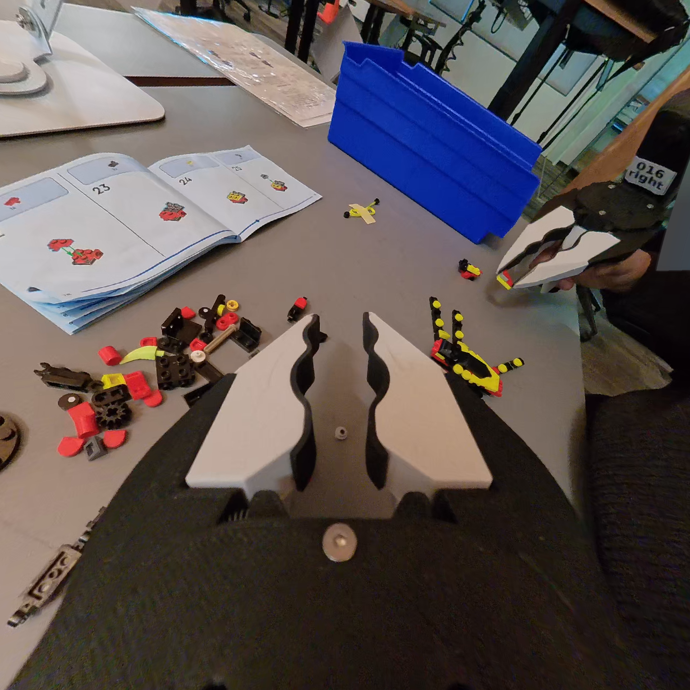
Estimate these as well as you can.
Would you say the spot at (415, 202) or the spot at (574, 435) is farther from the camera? The spot at (415, 202).
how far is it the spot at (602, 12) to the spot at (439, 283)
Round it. Approx. 152 centimetres.
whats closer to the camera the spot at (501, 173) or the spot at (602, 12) The spot at (501, 173).
